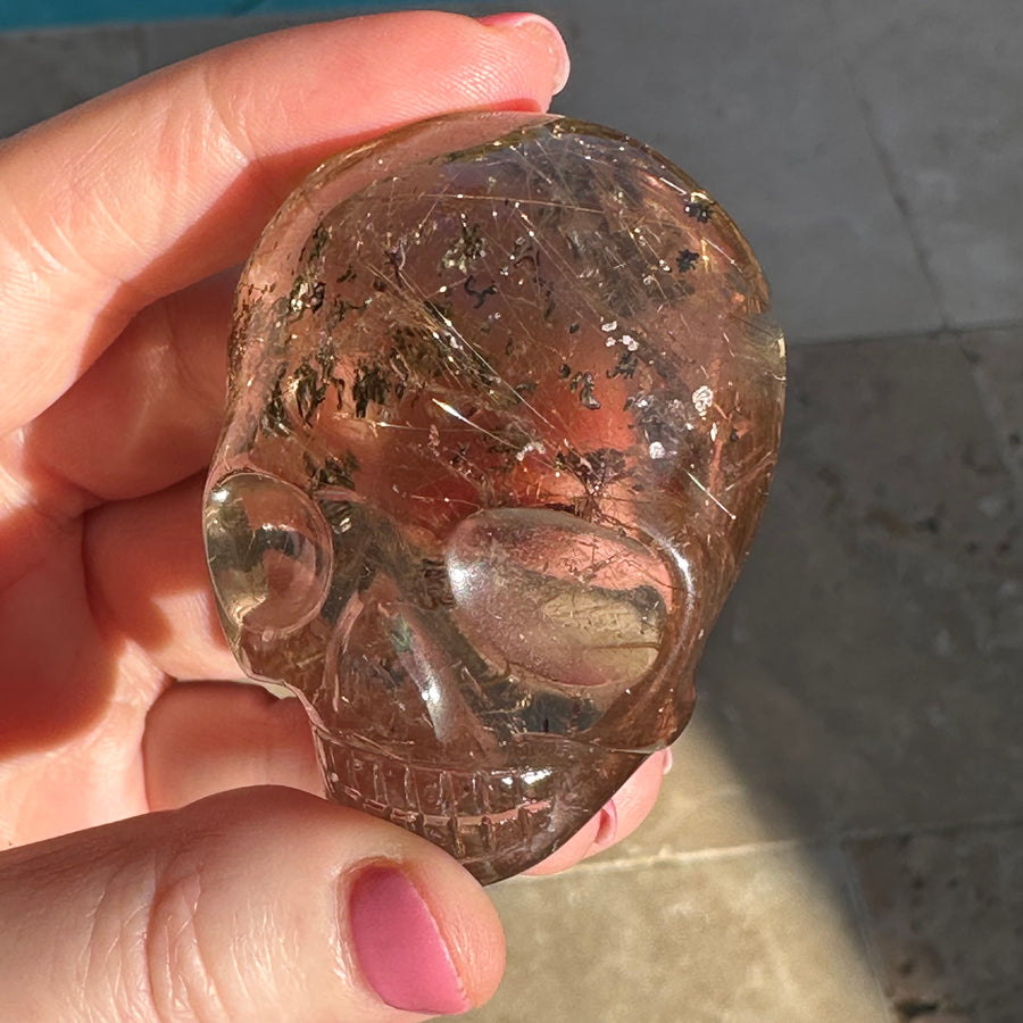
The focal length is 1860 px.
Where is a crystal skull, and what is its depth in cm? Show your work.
Pixel: (493, 471)
Opposite edges: (454, 851), (527, 118)
Apparent size = √((527 − 454)² + (851 − 118)²) = 737 px
Physical size ≈ 6.3 cm
Distance from the camera = focal length × physical size / apparent size = 1860 × 6.3 / 737 = 15.9 cm
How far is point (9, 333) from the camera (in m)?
0.196
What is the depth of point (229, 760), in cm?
21.9
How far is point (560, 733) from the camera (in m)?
0.161
